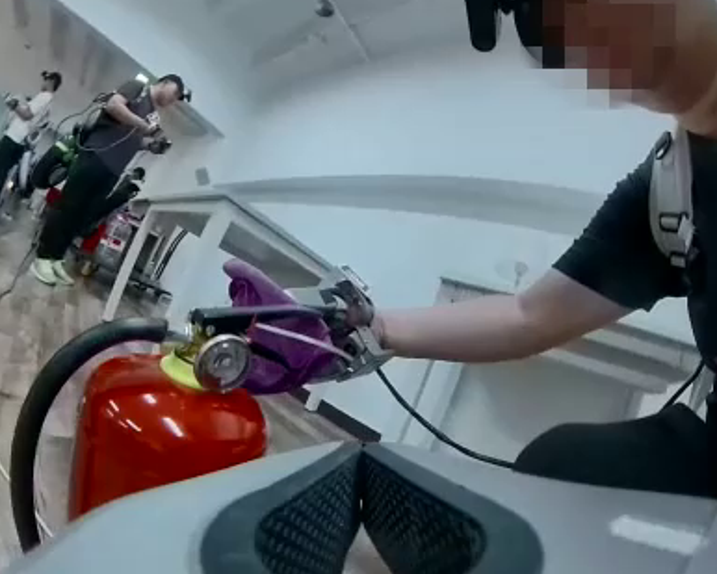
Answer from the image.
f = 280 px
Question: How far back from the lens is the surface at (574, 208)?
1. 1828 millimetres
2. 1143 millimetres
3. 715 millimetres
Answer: 2

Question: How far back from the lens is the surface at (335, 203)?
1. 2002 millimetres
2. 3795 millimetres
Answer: 1

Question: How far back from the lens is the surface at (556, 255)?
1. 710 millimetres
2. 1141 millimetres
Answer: 2

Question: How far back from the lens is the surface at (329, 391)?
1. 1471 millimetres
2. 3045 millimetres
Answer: 1

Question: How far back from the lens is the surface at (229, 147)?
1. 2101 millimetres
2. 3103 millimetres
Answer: 2

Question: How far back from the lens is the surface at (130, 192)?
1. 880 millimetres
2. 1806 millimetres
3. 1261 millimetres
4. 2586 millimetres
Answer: 4

